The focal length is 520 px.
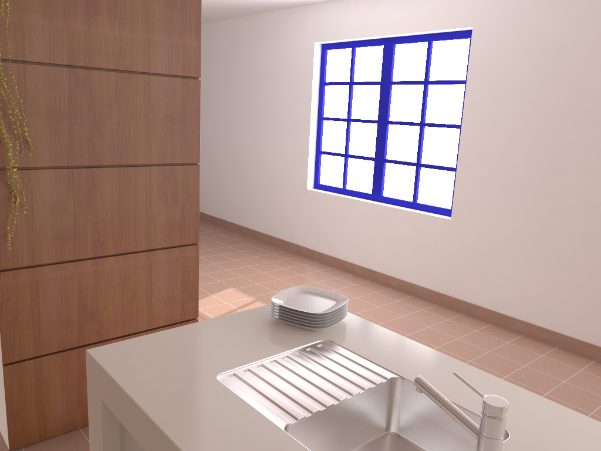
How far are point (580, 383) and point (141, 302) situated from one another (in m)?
2.53

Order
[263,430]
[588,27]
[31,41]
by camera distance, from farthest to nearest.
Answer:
[588,27] > [31,41] > [263,430]

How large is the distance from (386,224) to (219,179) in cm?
275

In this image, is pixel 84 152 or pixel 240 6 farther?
pixel 240 6

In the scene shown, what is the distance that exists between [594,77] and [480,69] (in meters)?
0.79

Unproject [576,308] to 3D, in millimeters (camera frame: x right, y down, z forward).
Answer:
(1818, 544, 3434)

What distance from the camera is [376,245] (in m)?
4.70

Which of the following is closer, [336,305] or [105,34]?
[336,305]

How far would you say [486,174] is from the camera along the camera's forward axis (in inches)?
151

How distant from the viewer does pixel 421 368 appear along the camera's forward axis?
1424 millimetres

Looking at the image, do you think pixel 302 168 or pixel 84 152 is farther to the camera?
pixel 302 168

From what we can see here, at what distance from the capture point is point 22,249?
2083 mm

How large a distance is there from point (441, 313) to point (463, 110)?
61.5 inches

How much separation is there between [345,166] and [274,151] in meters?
1.01

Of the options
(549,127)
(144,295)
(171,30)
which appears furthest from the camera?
(549,127)

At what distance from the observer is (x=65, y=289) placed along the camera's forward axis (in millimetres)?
2225

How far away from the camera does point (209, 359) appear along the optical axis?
1415 millimetres

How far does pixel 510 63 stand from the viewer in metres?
3.61

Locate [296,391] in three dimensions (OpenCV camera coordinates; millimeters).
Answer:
(-9, 412, 1288)

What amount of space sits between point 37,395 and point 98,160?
1.04m

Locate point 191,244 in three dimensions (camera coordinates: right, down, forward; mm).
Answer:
(-546, 96, 2612)

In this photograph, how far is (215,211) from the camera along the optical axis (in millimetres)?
6749

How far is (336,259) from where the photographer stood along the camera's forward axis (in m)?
5.11
